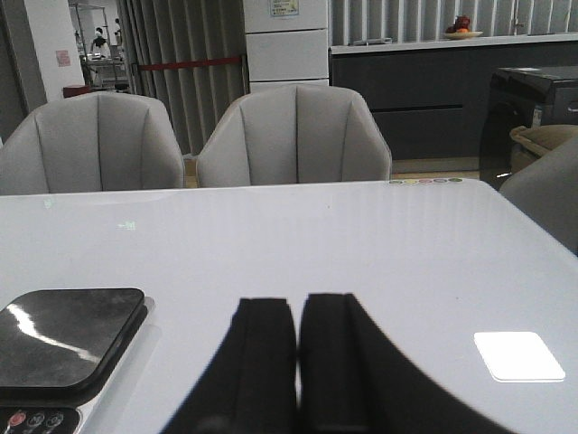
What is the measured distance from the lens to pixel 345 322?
10.8cm

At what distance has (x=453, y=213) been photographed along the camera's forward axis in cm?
72.4

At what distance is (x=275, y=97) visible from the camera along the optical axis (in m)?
1.21

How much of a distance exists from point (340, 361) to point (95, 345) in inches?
13.75

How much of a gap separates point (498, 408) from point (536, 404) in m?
0.03

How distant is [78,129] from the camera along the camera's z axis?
1.22 metres

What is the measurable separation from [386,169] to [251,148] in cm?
36.3

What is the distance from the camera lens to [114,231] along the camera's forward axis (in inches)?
28.50

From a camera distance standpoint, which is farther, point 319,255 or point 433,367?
point 319,255

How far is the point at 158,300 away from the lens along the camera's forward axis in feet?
1.69

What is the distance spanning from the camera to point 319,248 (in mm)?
628

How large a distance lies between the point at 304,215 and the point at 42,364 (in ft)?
1.51

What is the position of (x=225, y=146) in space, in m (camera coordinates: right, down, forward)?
(-0.159, -0.155, 1.155)

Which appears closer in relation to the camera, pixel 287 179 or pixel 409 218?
pixel 409 218

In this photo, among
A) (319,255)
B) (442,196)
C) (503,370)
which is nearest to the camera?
(503,370)

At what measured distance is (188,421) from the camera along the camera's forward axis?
70 millimetres

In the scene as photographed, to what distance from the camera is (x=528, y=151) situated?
164.7 centimetres

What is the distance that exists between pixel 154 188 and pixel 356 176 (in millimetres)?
523

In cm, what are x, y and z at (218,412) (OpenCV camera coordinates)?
(-1.1, 3.3, 7.2)

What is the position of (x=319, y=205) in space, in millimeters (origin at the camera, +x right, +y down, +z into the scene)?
(58, -1, 786)

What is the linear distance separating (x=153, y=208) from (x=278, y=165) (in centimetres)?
46.4

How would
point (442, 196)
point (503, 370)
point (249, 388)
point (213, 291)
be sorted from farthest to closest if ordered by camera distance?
point (442, 196) > point (213, 291) > point (503, 370) > point (249, 388)

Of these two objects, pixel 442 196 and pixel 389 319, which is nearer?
pixel 389 319
